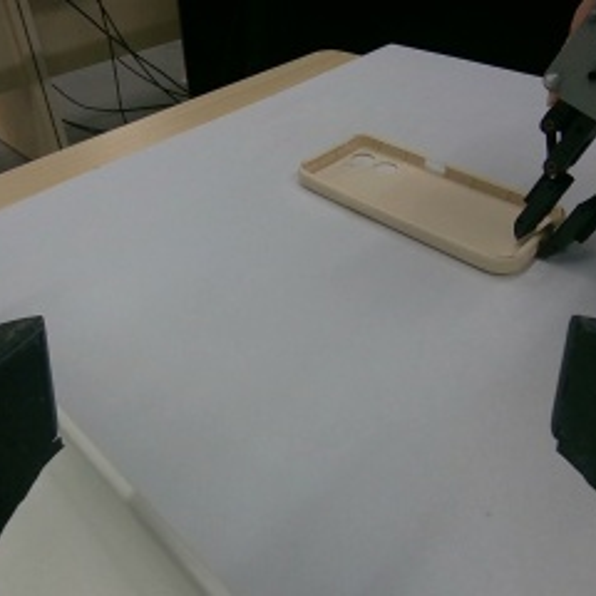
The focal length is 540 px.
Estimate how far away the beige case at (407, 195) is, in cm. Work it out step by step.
True size ≈ 17.0 cm
Endpoints: (314, 159), (538, 246)
Apparent size = sqrt((538 - 314)^2 + (246 - 159)^2) = 240 px
Distance = focal length * true size / apparent size = 540 * 17.0 / 240 = 38.2 cm
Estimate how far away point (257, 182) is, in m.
0.404
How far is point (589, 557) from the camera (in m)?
0.193
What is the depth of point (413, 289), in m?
0.308
